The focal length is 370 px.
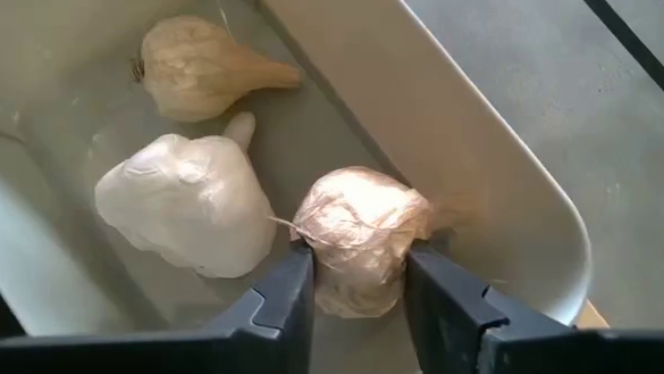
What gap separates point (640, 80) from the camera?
1.15 meters

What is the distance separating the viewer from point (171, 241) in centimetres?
12.6

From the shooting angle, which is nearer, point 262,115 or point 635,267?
point 262,115

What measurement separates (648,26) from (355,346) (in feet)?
5.22

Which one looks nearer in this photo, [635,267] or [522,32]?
[635,267]

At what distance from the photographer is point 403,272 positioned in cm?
9.8

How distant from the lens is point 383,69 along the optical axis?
0.13 m

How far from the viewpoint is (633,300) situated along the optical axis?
1.00 m

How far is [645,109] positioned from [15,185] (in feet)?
4.88

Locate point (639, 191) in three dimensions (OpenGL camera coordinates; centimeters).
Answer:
(90.2, -1.4, -106.9)

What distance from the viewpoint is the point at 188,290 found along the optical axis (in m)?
0.16

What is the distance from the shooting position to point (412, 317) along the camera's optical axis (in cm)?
9.1

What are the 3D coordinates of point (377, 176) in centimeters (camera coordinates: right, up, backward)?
(1.5, 0.3, -12.0)

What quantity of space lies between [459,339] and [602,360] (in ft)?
0.11

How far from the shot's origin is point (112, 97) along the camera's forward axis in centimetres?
16.7

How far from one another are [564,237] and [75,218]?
183mm

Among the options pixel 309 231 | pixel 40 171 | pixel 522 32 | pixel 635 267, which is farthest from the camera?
pixel 522 32

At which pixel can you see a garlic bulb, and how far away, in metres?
(359, 237), 0.100 metres
